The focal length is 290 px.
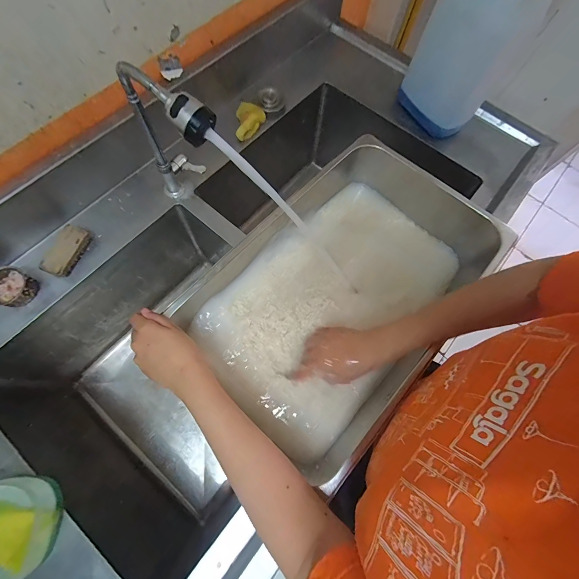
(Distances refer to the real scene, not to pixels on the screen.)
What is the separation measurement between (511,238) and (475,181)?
1.041 feet

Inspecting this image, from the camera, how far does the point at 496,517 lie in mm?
184

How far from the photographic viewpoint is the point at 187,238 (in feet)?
2.475

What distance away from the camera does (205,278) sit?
1.432 feet

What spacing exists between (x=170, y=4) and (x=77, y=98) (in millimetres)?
240

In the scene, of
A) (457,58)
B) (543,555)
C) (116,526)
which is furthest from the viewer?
(457,58)

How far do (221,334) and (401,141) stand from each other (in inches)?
26.74

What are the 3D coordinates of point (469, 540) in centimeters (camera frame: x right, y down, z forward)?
(11.3, 15.8, 18.3)

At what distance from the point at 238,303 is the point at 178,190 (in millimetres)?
326

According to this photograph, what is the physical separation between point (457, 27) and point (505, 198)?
50.0 cm

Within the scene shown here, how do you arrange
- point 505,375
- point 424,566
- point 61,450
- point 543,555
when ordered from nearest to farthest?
point 543,555 → point 424,566 → point 505,375 → point 61,450

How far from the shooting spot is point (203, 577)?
434mm

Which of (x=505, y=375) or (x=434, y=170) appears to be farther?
(x=434, y=170)

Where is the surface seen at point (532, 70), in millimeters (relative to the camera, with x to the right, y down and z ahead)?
(771, -694, 920)

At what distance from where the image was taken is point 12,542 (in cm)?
40.9

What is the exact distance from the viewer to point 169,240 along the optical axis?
0.703 m

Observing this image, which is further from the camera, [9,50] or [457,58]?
[457,58]

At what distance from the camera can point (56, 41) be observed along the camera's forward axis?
17.30 inches

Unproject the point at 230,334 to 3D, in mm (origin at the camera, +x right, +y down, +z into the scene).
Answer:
(-96, 73, 476)

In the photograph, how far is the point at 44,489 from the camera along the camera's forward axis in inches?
16.97

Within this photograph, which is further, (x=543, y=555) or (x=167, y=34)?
(x=167, y=34)

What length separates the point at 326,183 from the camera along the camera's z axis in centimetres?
57.5

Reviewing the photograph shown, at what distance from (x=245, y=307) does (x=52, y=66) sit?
1.591 ft
